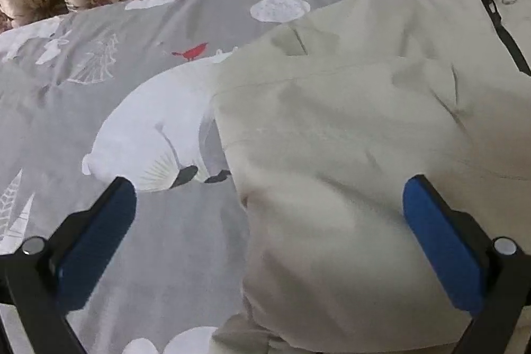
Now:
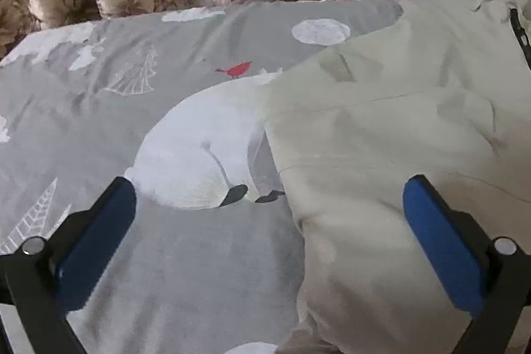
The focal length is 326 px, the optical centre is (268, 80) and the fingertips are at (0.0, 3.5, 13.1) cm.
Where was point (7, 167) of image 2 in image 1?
out of view
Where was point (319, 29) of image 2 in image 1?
[278, 7]
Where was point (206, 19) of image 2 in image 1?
[167, 5]
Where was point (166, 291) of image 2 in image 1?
[120, 275]
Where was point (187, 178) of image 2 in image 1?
[141, 161]
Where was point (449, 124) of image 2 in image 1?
[408, 94]
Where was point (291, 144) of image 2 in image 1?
[237, 119]
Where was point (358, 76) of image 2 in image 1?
[310, 49]
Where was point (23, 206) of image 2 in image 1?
out of view
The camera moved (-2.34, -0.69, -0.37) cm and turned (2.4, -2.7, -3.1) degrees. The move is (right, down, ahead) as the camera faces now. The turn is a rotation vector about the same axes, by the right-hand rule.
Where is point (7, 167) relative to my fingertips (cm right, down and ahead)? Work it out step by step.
Same point in image 1: out of view, so can't triangulate
Depth ≈ 20.5 cm
Right of the camera ≈ -22.3 cm
Down from the camera ≈ 7.4 cm
Offset = (right, down, depth) − fingertips = (-22.3, 7.4, 20.5) − (0.0, 3.5, 13.1) = (-22.3, 3.9, 7.4) cm
If I closed now, would that point be between the fingertips? no
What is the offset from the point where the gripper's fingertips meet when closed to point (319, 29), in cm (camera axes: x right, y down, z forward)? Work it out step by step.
Same point in image 1: (278, 7)
Lens distortion: small
Corrected for the turn = (278, 7) rotated by (-2.4, 2.7, 3.1) degrees = (297, 22)
Disparity in x = 297 − 319 = -22 px
Pixels from centre = 297 − 268 = 29 px
Depth = (focal length × move right − pixels from centre × move ahead) / disparity = (326 × (-2.34) − 29 × (-0.37)) / (-22) = (-762.84 − (-10.73)) / (-22) = -752.11 / (-22) = 34.2 cm
Right of the camera ≈ 5.4 cm
Down from the camera ≈ -5.5 cm
Offset = (right, down, depth) − fingertips = (5.4, -5.5, 34.2) − (0.0, 3.5, 13.1) = (5.4, -9.0, 21.1) cm
If I closed now, would that point be between the fingertips? no
